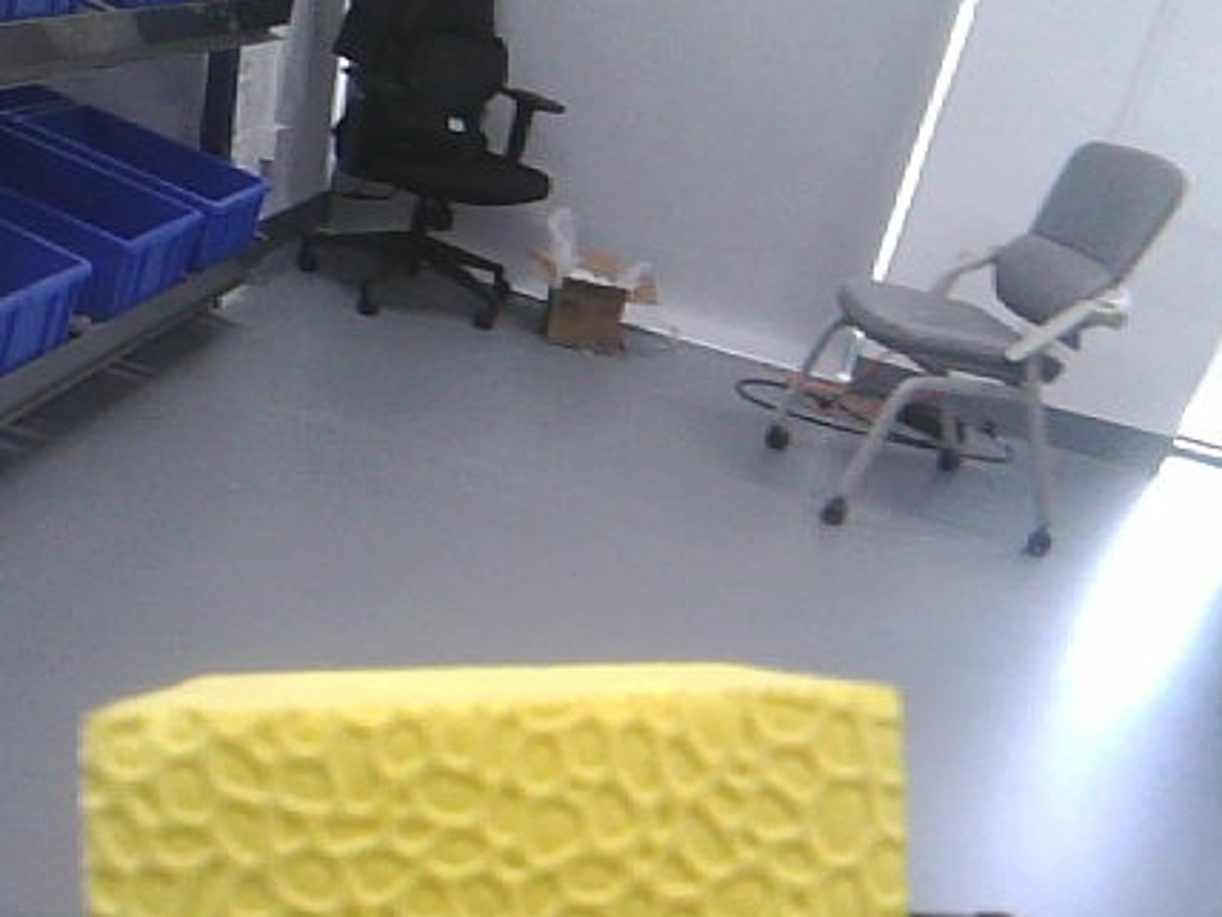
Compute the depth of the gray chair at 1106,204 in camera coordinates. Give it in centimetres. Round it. 335 centimetres
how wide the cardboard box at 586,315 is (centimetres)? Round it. 20 centimetres
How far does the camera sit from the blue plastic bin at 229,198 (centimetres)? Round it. 308 centimetres
